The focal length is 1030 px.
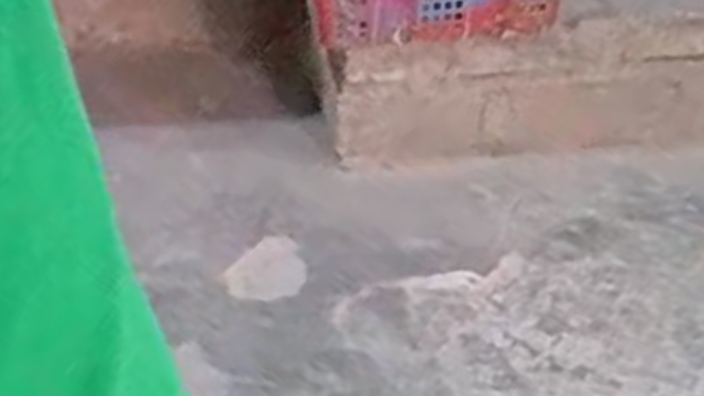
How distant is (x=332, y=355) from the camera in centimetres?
114.1

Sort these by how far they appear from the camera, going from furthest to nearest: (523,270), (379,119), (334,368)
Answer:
(379,119) → (523,270) → (334,368)

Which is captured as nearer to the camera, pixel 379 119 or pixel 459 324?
pixel 459 324

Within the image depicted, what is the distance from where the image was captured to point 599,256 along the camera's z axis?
129.0 centimetres

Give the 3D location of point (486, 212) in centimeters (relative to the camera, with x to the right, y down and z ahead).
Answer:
(16.9, 1.7, 135.0)

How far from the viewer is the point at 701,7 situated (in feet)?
4.537

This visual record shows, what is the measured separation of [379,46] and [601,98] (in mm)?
308

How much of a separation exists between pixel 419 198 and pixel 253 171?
0.780 feet

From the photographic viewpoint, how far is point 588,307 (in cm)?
121.4

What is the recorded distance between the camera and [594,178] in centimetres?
143.2

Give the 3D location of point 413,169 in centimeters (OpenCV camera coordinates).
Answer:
(8.3, -3.9, 142.4)

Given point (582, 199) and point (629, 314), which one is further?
point (582, 199)

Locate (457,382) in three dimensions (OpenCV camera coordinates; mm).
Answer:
(108, 191, 1106)

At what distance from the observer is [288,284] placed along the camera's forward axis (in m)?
1.254

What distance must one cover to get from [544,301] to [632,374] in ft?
0.456

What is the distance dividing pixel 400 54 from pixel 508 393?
18.68 inches

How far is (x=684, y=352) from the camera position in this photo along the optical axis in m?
1.151

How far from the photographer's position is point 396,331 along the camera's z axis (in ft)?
3.851

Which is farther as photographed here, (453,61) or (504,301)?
(453,61)

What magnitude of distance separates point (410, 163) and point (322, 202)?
13.6 centimetres

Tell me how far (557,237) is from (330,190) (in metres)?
0.299

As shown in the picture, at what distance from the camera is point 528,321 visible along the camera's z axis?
1.201 meters

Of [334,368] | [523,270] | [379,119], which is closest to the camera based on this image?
[334,368]
